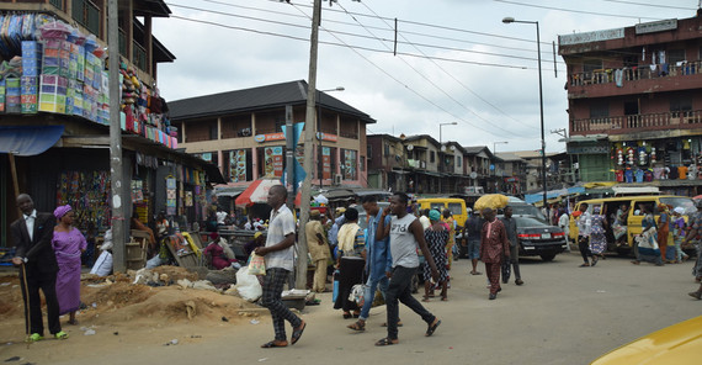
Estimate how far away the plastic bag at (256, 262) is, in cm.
692.2
